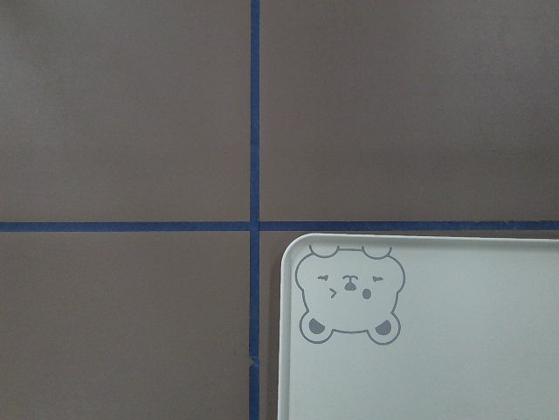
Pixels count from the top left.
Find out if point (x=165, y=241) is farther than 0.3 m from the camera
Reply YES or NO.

YES

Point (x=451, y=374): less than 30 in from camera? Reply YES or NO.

YES

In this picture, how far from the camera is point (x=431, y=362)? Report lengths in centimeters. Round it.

41 cm

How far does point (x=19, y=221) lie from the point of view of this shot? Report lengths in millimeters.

425 mm

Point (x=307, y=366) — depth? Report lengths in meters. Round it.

0.41 m

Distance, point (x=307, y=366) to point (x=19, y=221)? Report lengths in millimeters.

333 mm

